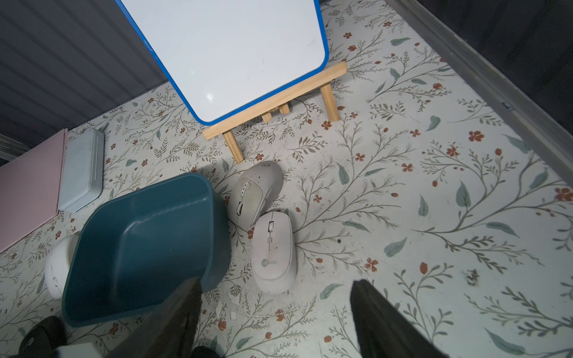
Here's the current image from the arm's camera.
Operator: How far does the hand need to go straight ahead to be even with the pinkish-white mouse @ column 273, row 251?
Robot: Roughly 128 millimetres
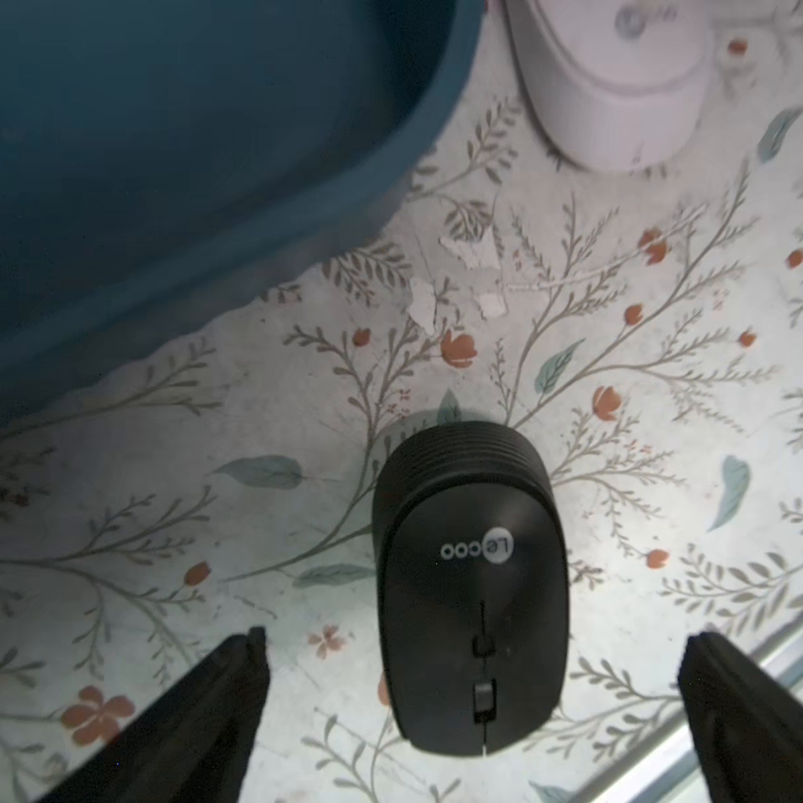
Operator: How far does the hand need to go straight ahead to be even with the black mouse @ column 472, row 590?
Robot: Roughly 27 millimetres
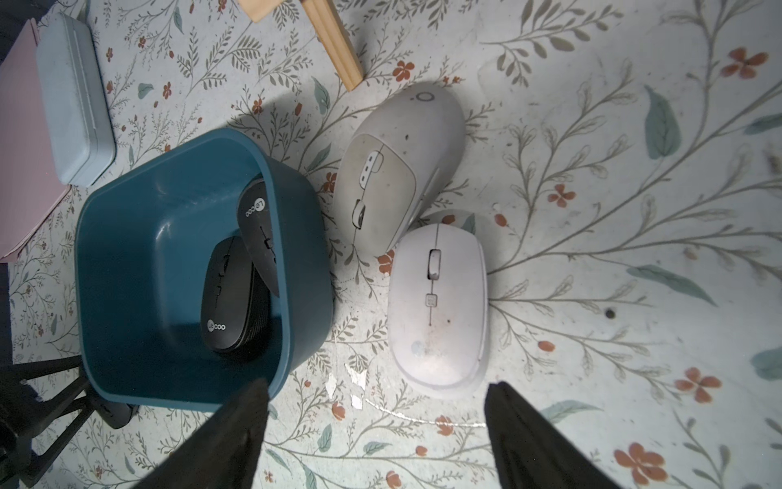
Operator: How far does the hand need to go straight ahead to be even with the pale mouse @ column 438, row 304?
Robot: Roughly 60 millimetres
